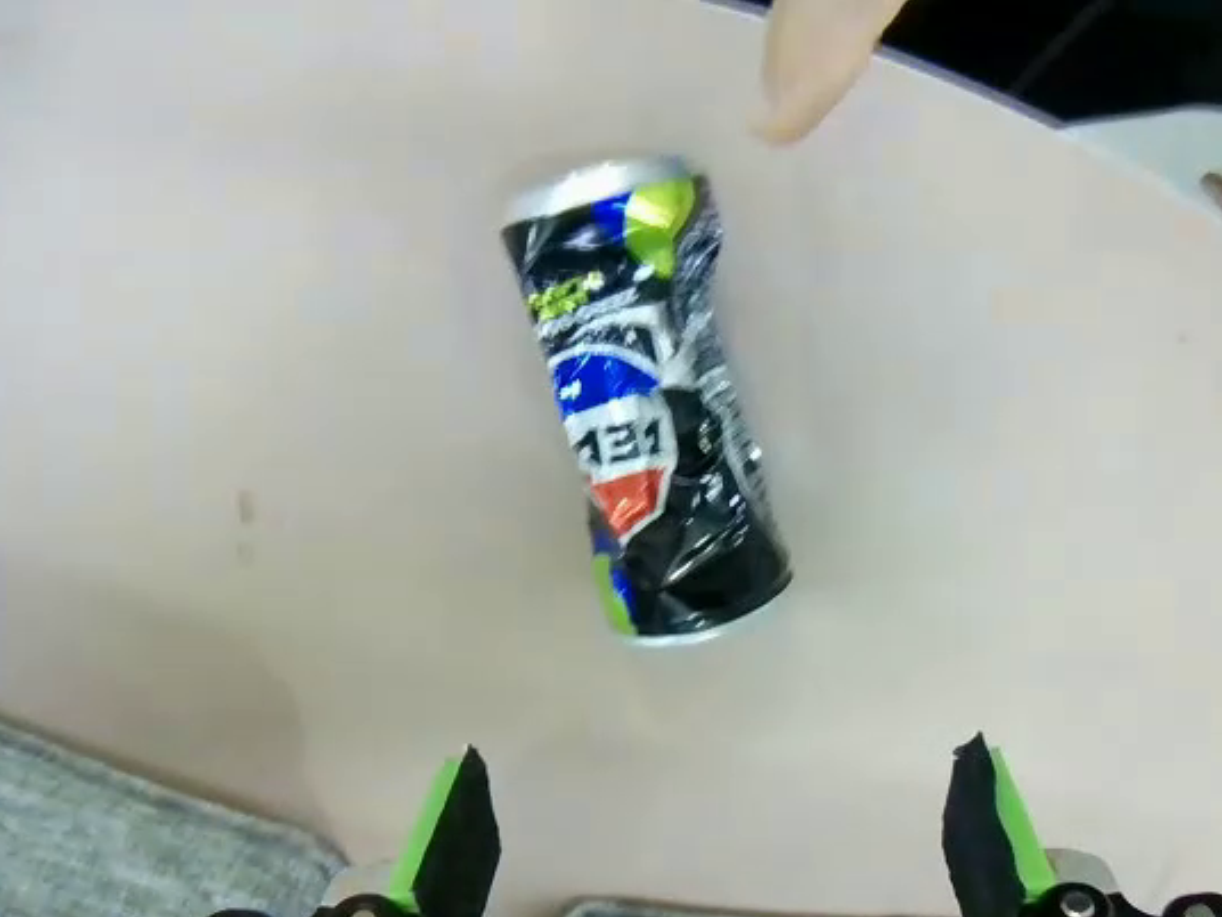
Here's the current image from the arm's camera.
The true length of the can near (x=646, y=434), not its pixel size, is 11.0 centimetres.
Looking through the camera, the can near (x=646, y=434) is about 18.9 centimetres away.
